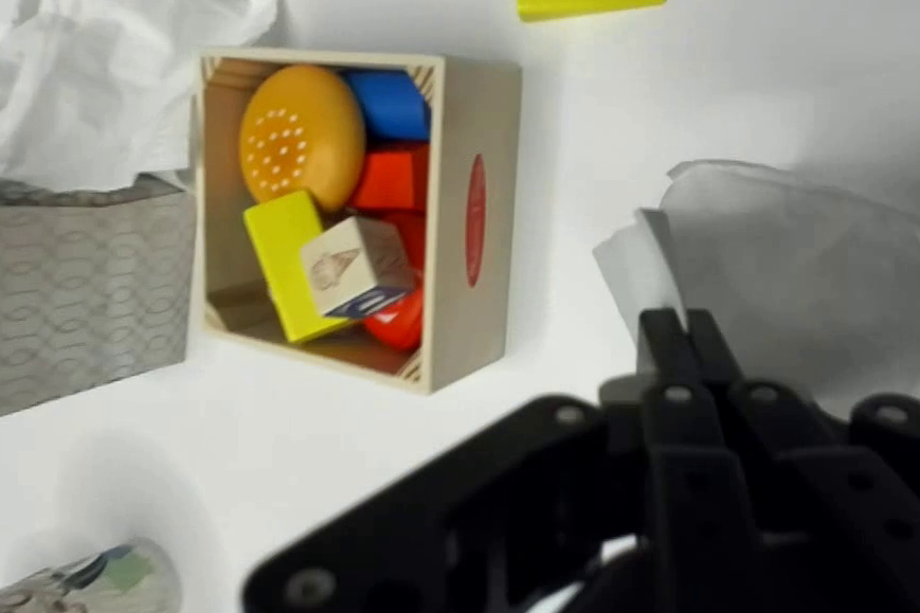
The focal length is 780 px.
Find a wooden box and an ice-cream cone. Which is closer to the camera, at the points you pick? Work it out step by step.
Wooden box: at (481, 331), depth ≈ 34.0 cm
Ice-cream cone: at (334, 269), depth ≈ 29.9 cm
Comparison: 29.9 < 34.0
Answer: ice-cream cone
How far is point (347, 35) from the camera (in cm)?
37.8
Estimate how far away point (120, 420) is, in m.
0.500
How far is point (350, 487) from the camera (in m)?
0.418
